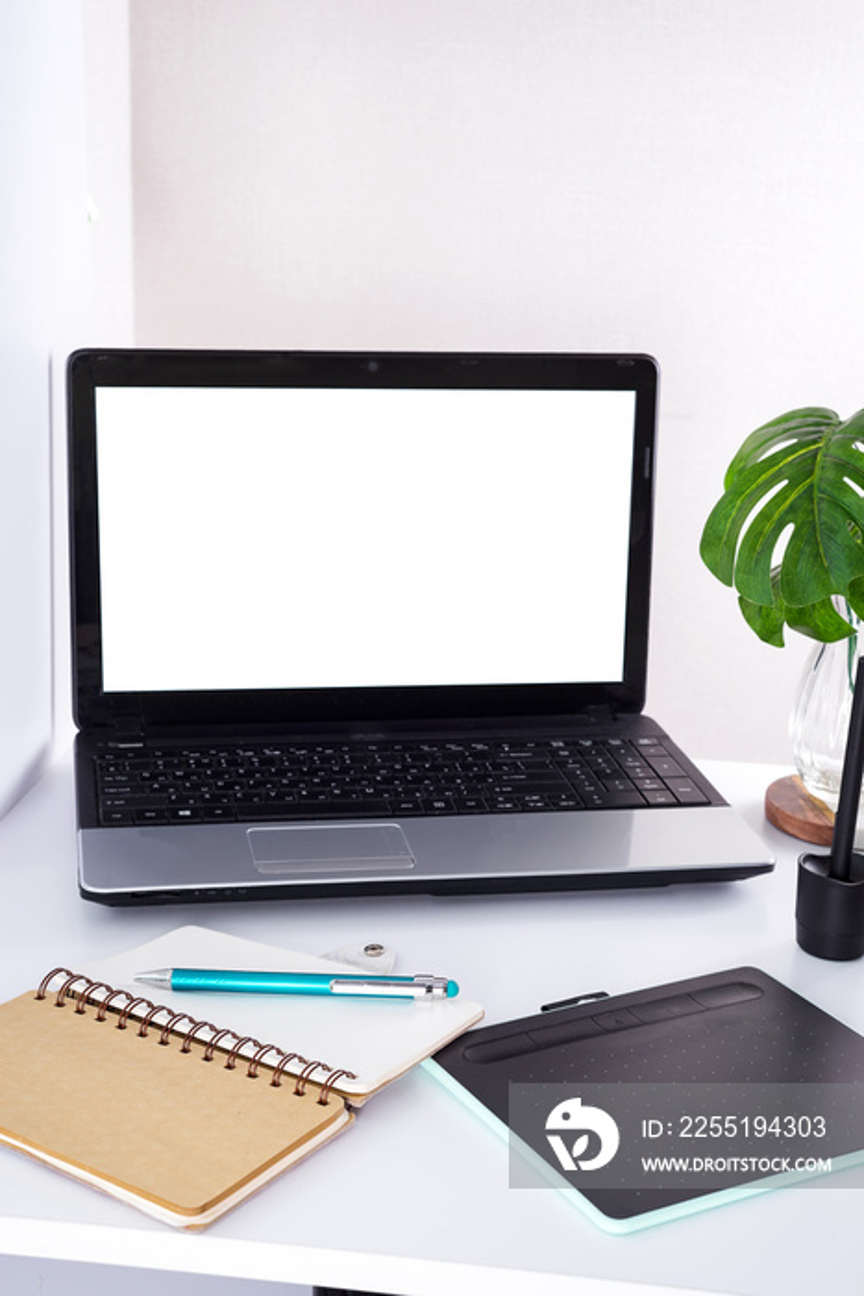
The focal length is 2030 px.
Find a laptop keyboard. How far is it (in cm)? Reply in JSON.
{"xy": [385, 782], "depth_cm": 117.6}
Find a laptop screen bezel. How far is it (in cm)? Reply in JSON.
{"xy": [350, 376], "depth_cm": 123.0}
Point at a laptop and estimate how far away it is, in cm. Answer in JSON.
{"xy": [374, 628], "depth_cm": 125.6}
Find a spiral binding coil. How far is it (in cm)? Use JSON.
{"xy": [191, 1032], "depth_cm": 93.2}
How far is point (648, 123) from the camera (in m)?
1.586
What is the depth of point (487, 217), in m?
1.611
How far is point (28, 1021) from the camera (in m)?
0.943
